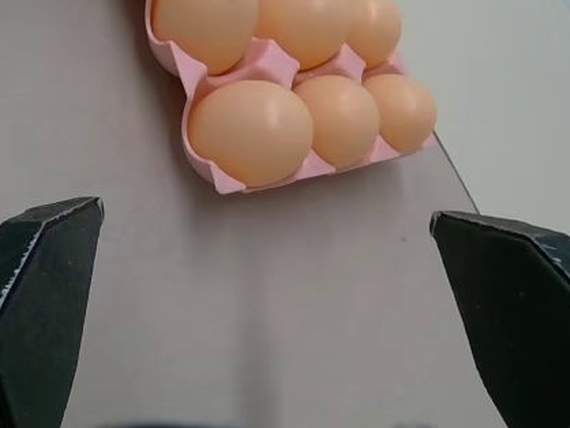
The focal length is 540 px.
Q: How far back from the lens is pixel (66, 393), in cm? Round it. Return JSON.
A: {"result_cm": 8}
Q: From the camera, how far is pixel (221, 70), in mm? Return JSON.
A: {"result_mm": 203}
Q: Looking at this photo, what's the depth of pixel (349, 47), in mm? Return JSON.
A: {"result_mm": 247}
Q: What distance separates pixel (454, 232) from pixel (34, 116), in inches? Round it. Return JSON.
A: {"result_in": 6}
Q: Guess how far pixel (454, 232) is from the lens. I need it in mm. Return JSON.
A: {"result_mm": 97}
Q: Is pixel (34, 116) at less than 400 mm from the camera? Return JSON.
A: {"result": true}
